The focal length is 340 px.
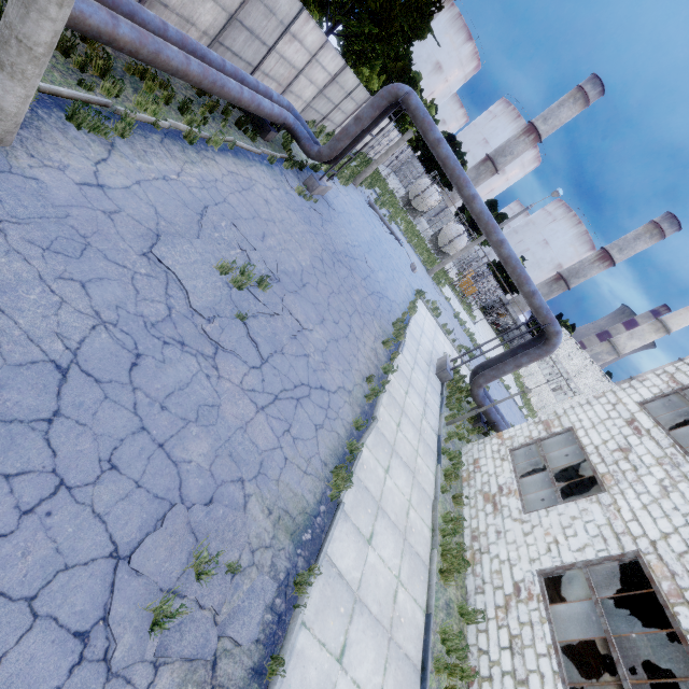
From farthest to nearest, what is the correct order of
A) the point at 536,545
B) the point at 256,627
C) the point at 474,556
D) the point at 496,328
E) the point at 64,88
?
the point at 496,328
the point at 474,556
the point at 536,545
the point at 64,88
the point at 256,627

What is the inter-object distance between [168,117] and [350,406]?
8.68 m

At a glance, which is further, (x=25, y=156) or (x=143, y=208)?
(x=143, y=208)

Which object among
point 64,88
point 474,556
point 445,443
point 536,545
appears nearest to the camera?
point 64,88

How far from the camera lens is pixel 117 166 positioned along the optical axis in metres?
6.48

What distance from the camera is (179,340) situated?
5598mm

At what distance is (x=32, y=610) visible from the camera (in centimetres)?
297

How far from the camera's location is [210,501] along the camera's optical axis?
15.4 ft

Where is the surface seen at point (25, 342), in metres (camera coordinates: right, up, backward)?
(-3.62, 0.02, -3.91)

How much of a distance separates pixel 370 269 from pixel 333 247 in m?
3.11

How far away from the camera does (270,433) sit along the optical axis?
616 centimetres

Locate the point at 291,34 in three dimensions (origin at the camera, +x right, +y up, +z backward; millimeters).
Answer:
(-2177, 12641, -14070)

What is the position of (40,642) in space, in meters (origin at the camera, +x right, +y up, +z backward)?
(-2.58, -2.52, -2.92)

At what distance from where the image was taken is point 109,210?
19.0ft

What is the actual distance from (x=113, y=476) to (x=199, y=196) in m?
6.56

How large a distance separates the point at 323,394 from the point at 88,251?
5.11 metres

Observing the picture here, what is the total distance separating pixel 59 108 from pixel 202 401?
19.1 feet

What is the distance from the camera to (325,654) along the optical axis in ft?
15.9

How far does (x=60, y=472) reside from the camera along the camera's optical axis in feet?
11.8

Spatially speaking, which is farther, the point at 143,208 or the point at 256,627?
the point at 143,208

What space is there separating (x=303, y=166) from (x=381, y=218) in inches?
397

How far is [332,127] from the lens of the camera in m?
24.3
